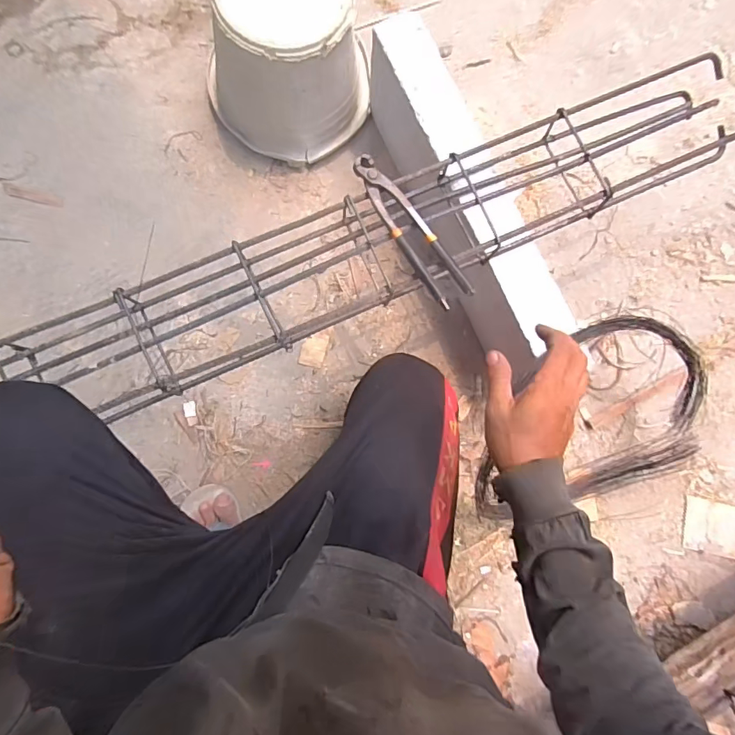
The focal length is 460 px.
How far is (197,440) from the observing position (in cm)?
78.8

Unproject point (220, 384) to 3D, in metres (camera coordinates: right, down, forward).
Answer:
(-0.254, 0.029, 0.805)

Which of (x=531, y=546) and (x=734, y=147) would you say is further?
(x=734, y=147)

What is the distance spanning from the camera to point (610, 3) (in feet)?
3.246

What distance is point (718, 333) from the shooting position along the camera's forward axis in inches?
35.35

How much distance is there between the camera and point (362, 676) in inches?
11.66

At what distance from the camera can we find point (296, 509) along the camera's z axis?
49.1cm

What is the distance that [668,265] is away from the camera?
905 millimetres

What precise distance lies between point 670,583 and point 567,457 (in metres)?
0.282

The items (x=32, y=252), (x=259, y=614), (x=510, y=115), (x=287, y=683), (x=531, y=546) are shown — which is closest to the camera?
(x=287, y=683)

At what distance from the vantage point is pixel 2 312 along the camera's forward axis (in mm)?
804

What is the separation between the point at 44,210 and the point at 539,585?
96.9 centimetres

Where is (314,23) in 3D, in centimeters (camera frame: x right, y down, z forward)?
(-7.9, -51.1, 69.0)

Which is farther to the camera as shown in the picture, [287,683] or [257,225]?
[257,225]

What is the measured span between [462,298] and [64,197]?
2.444 feet

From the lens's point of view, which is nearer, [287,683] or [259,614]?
[287,683]

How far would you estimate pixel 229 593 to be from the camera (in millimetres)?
440

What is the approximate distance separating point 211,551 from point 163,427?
39.4 centimetres

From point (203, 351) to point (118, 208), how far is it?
31.1 centimetres

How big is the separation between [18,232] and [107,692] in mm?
795

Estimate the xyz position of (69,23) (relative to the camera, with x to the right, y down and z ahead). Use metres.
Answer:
(-0.574, -0.664, 0.895)

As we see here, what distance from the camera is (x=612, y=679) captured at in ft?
1.135

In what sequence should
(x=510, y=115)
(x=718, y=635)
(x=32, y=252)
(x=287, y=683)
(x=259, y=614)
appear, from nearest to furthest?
(x=287, y=683) → (x=259, y=614) → (x=718, y=635) → (x=32, y=252) → (x=510, y=115)
